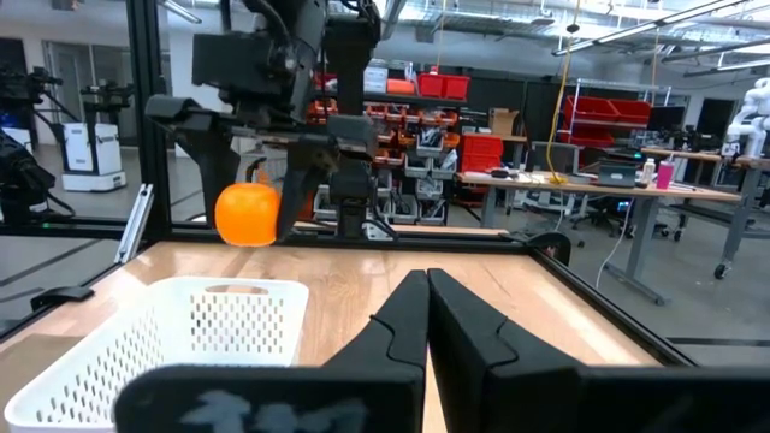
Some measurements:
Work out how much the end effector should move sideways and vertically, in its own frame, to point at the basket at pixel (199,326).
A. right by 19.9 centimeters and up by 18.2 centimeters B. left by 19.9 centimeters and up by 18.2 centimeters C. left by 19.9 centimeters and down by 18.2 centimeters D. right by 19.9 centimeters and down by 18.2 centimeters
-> C
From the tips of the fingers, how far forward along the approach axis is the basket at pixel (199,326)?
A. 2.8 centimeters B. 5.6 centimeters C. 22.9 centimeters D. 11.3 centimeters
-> C
